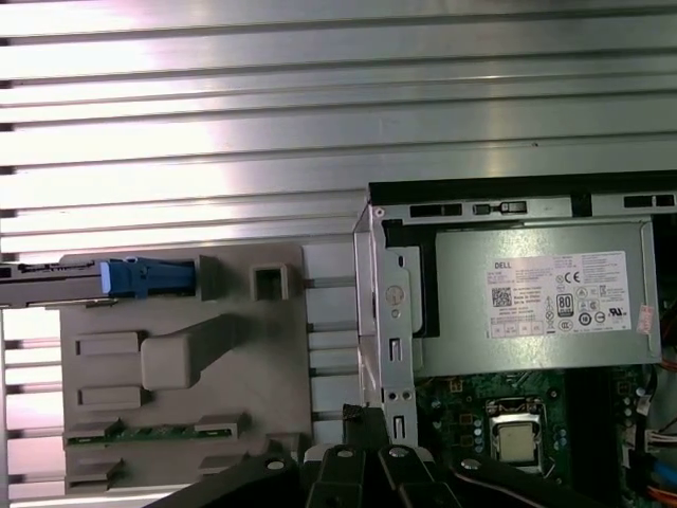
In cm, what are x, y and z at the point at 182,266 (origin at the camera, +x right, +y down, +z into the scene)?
(-12.0, 0.5, 31.9)

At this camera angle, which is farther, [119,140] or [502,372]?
[119,140]

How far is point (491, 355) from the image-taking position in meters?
0.22

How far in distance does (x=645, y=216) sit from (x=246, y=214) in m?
0.30

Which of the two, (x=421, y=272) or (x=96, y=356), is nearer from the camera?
(x=421, y=272)

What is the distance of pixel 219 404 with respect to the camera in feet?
1.21

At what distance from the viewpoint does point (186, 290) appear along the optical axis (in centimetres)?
32.8

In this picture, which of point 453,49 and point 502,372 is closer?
point 502,372

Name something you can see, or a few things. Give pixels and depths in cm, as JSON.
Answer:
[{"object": "disk", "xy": [63, 273], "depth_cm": 22.3}]

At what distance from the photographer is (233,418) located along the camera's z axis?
0.36m

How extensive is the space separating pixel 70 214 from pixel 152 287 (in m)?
0.18

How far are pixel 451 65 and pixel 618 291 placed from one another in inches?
10.35

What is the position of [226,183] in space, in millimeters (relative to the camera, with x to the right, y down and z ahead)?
(-102, -69, 382)

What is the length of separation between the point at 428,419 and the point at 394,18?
0.36m

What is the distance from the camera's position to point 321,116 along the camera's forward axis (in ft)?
1.26

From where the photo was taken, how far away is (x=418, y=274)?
0.21m

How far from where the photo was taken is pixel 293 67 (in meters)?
0.39

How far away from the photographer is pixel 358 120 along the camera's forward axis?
386 millimetres
